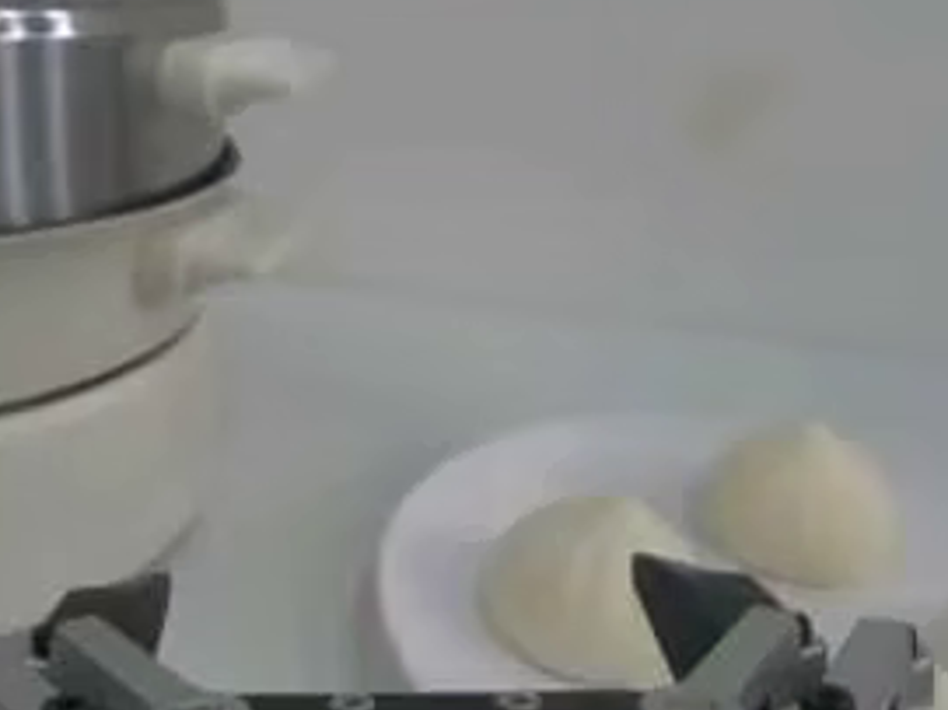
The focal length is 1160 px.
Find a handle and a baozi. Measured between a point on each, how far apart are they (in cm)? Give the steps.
Handle: pixel (225, 75), depth ≈ 36.8 cm
Baozi: pixel (792, 512), depth ≈ 46.5 cm
Offset across the image ≈ 26.6 cm
Depth offset = 46.5 − 36.8 = 9.7 cm
Total distance = √(offset across the image² + depth offset²) = √(26.6² + 9.7²) = 28.3 cm
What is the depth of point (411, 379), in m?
0.641
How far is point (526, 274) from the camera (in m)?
0.755
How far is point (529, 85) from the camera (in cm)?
71.5
